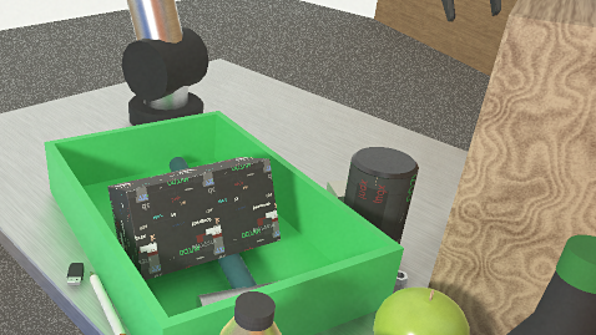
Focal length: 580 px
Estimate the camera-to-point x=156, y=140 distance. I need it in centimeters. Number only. 80.0
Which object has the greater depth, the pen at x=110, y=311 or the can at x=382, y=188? can
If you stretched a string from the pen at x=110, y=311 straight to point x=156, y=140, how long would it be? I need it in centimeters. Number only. 31.3
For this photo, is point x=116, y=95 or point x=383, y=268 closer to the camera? point x=383, y=268
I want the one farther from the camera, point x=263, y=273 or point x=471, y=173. point x=263, y=273
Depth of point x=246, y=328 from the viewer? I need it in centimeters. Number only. 41.8
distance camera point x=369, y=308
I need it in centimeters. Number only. 60.8
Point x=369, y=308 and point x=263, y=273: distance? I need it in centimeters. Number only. 11.9
